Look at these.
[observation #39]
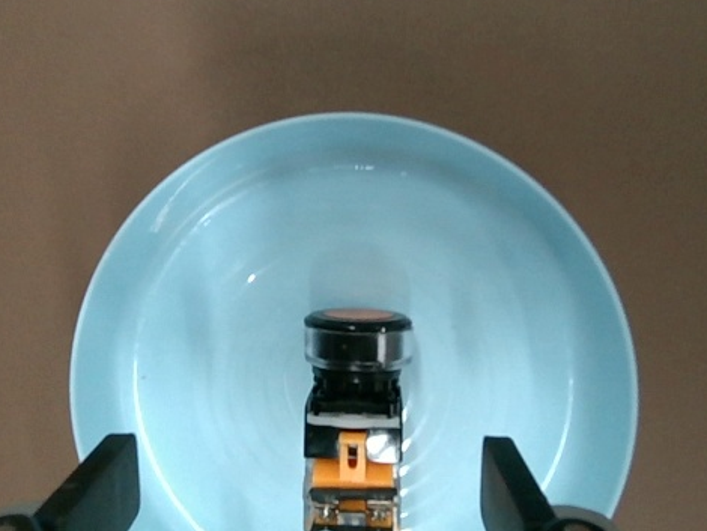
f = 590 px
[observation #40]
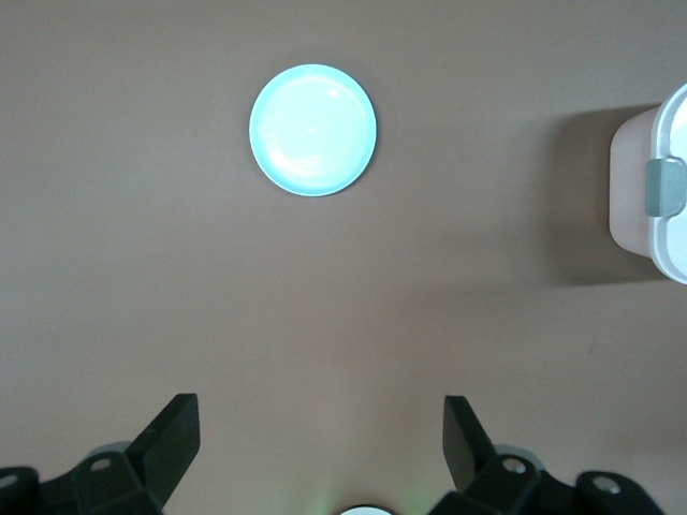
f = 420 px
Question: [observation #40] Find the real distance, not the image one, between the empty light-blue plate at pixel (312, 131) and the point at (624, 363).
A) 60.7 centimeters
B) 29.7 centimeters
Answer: A)

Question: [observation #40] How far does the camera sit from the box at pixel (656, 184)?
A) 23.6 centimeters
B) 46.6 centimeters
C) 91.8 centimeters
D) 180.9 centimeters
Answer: B)

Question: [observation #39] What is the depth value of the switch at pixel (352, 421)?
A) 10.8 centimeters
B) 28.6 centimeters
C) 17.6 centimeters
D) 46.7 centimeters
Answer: C)

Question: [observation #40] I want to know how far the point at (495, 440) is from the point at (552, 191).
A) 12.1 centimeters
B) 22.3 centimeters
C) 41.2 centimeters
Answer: C)

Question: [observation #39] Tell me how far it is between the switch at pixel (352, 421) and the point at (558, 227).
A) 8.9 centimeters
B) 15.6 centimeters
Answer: A)

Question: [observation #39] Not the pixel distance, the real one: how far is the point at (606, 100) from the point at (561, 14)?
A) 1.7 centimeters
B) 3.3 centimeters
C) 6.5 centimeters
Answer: B)

